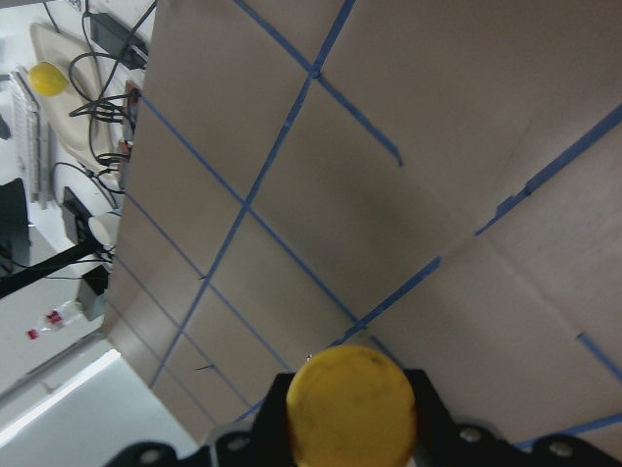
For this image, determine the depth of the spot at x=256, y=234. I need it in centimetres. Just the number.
68.7
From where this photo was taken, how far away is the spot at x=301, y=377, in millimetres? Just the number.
136
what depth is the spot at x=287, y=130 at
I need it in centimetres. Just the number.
54.8
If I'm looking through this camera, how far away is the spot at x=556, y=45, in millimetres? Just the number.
343
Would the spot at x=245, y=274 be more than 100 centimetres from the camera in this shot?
No.
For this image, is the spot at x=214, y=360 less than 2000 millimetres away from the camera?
Yes.
